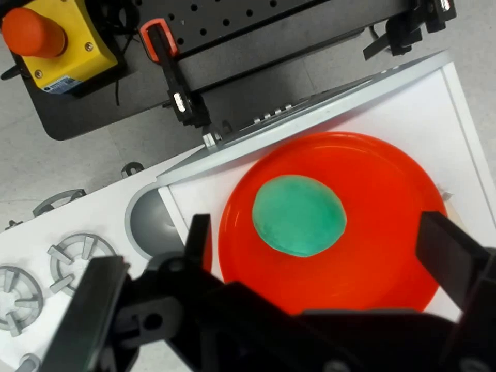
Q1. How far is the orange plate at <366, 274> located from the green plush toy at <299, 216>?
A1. 10.4 cm.

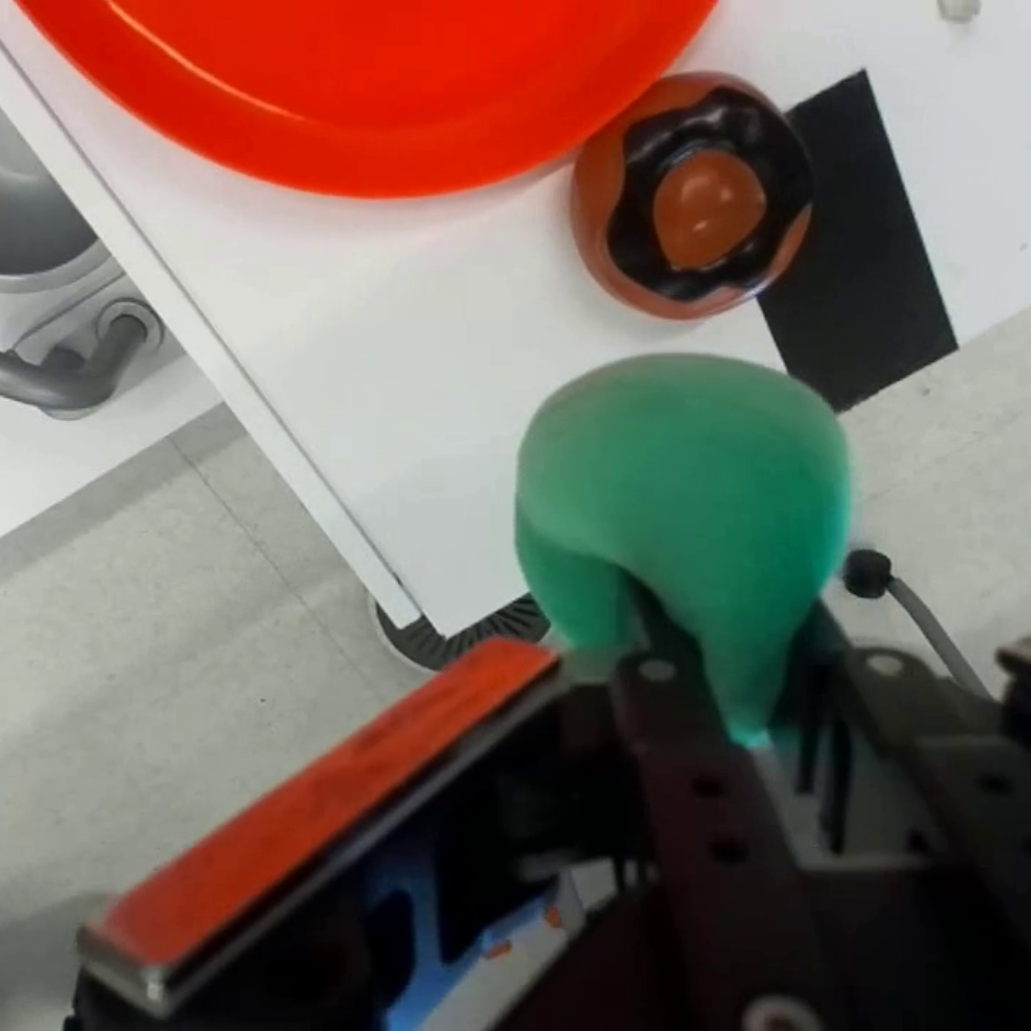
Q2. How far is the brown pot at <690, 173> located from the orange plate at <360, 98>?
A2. 8.2 cm.

